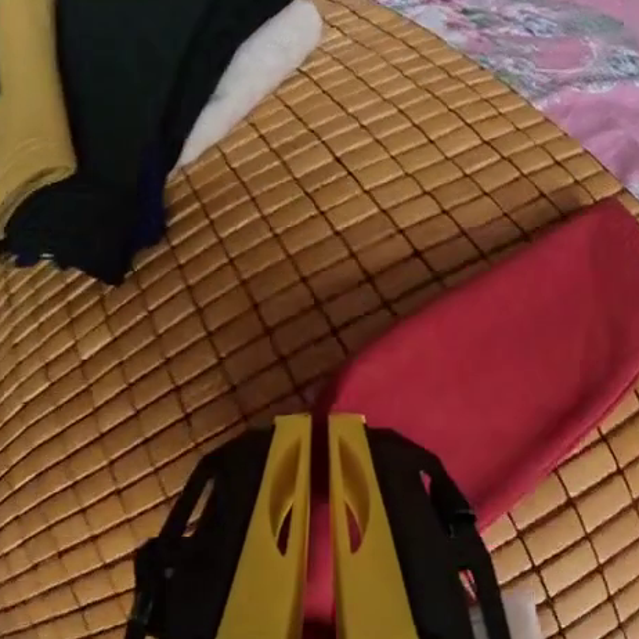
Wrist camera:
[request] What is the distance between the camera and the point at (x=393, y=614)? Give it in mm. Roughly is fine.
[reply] Approximately 53mm.
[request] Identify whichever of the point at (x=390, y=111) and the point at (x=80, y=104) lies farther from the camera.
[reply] The point at (x=390, y=111).
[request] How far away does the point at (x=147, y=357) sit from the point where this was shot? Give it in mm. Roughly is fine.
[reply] About 317mm from the camera.
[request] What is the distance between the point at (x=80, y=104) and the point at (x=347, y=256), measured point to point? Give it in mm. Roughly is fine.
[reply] ~248mm
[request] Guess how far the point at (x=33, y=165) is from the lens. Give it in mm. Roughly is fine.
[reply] About 245mm.
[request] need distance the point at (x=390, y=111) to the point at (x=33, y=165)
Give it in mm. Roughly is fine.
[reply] roughly 324mm
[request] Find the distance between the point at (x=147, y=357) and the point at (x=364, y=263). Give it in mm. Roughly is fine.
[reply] I get 198mm.
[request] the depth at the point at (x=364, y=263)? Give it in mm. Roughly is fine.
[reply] Around 309mm.
